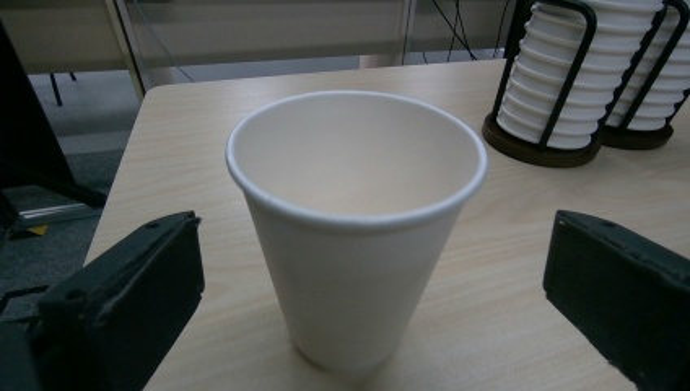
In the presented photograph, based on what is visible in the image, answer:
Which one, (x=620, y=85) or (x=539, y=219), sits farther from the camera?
(x=620, y=85)

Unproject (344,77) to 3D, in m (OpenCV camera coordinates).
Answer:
(-0.001, -0.164, 0.491)

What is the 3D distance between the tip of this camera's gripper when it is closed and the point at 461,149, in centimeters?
4.7

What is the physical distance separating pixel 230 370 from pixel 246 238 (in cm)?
8.6

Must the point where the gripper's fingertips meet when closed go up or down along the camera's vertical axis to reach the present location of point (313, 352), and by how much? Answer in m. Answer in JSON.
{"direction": "down", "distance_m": 0.064}

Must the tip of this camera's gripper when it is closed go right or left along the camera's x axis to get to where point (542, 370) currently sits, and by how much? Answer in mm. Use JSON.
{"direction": "right", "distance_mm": 87}

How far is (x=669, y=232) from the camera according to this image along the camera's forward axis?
0.253 m

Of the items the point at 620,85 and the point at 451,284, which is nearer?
the point at 451,284

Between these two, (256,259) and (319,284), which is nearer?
(319,284)

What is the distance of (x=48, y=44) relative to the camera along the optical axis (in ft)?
4.060

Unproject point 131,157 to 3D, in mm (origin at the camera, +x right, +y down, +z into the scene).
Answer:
(-185, -33, 303)

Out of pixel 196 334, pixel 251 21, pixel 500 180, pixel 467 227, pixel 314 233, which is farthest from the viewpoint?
pixel 251 21

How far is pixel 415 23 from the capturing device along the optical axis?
5.441 ft

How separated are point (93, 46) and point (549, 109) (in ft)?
5.077

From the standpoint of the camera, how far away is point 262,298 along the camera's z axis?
0.197 m

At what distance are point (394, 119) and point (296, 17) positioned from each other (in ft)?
5.006

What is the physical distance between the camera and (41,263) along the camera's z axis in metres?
1.010

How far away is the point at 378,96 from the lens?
0.506ft

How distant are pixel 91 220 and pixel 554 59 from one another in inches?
52.75

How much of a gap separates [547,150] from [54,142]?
1265 millimetres

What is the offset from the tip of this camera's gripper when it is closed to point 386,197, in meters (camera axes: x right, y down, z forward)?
(0.010, -0.006, 0.056)

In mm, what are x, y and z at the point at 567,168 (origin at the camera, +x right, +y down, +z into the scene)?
(200, -24, 317)

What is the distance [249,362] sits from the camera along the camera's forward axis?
0.169 m

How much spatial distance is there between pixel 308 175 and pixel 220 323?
92mm

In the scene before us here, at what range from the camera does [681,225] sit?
0.259 meters

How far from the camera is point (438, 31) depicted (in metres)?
1.702

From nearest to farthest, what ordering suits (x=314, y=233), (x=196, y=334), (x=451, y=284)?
(x=314, y=233) → (x=196, y=334) → (x=451, y=284)
